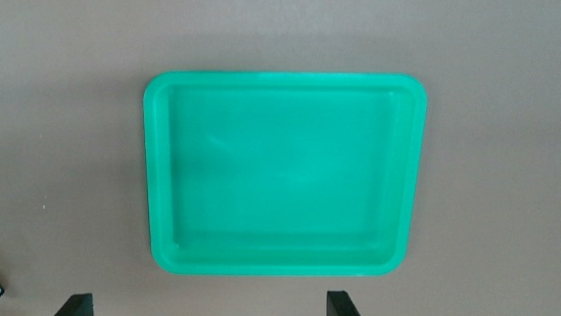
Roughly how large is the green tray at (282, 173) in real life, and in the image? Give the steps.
Actual span ≈ 33.5 cm
Opposite edges: (147, 173), (416, 173)
Span in the image = 416 - 147 = 269 px
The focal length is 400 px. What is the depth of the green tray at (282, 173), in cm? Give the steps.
Depth = focal length × actual span / span in the image = 400 × 33.5 / 269 = 49.8 cm
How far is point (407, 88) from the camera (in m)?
0.464
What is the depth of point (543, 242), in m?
0.541
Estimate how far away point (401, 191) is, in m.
0.501
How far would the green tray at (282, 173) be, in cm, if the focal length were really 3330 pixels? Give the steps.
Depth = focal length × actual span / span in the image = 3330 × 33.5 / 269 = 414.7 cm
